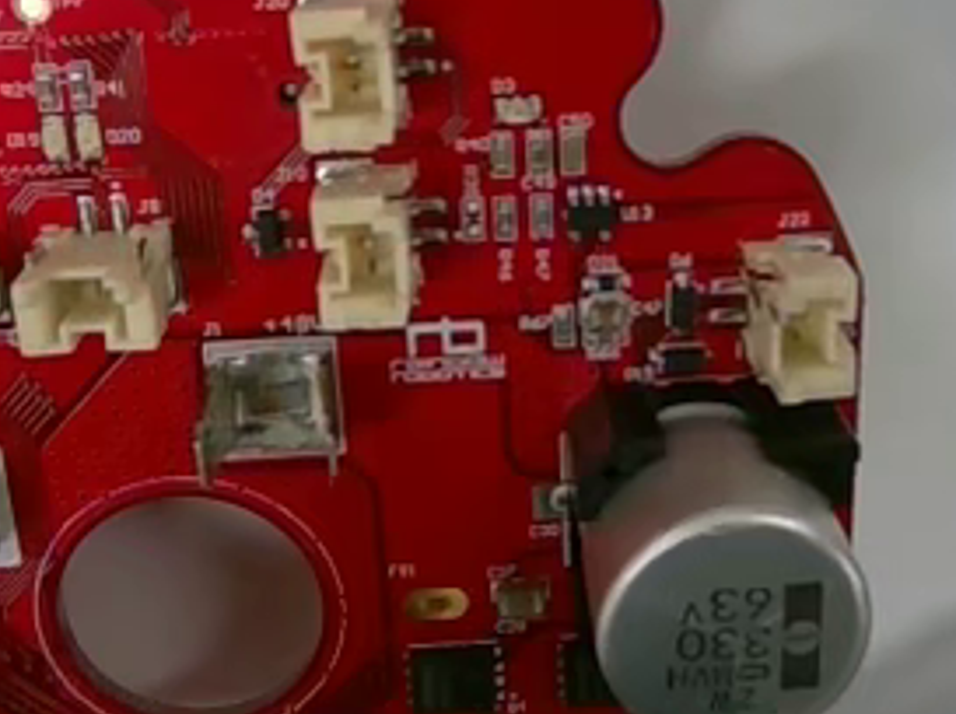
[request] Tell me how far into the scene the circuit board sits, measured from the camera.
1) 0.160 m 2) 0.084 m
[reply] 2
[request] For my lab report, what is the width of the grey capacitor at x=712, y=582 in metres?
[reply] 0.020 m
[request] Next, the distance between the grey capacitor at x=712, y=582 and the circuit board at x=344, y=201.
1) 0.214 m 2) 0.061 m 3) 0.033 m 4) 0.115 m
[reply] 3
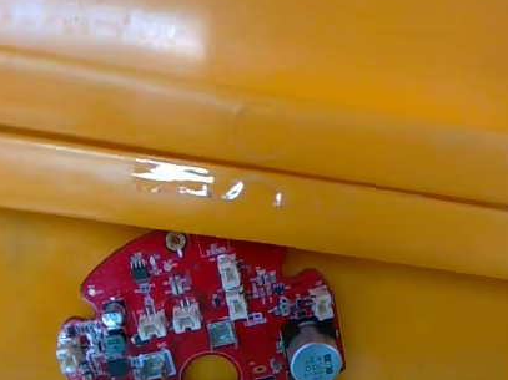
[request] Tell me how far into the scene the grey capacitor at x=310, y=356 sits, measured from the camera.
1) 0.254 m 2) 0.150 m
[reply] 2
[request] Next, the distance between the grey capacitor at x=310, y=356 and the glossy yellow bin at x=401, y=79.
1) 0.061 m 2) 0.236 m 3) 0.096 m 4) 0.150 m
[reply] 3
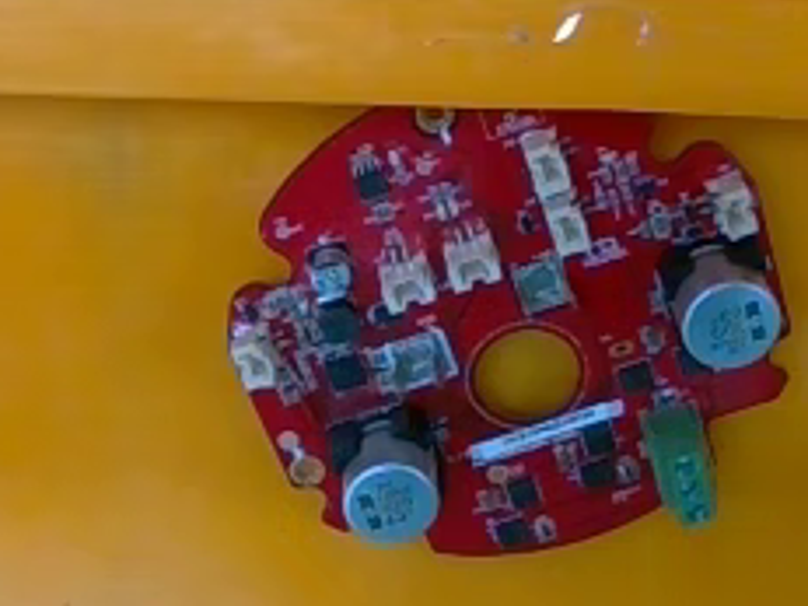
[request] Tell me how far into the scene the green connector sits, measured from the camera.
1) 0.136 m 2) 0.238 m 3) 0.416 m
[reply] 2
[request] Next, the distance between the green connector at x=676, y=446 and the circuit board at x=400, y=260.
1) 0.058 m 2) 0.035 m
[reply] 1
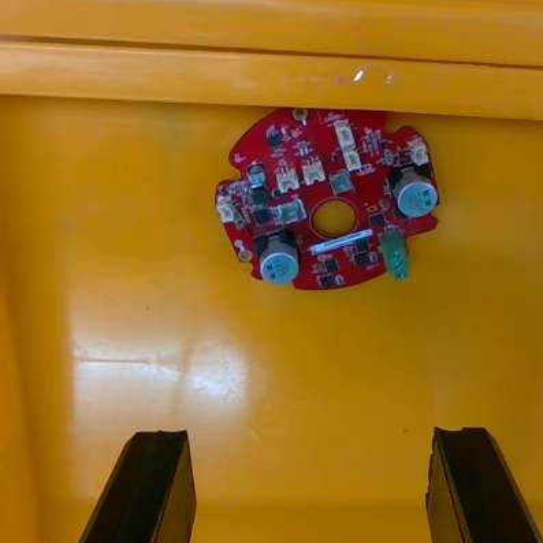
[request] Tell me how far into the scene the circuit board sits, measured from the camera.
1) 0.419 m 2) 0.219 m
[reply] 2
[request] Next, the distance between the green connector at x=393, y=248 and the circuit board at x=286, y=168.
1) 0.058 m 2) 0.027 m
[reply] 1
